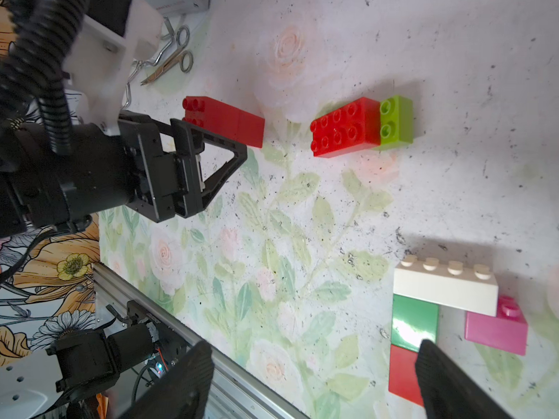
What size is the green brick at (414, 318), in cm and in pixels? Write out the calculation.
Physical span: about 3.7 cm
Edges: (411, 350), (416, 299)
Apparent span = sqrt((416 - 411)^2 + (350 - 299)^2) = 51 px
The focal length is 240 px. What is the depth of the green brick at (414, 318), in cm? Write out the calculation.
Distance = focal length * physical span / apparent span = 240 * 3.7 / 51 = 17.4 cm
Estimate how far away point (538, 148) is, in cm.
15.8
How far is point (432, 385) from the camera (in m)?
0.08
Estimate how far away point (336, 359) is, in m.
0.25
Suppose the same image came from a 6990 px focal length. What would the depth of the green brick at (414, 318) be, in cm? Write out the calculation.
Distance = focal length * physical span / apparent span = 6990 * 3.7 / 51 = 507.1 cm
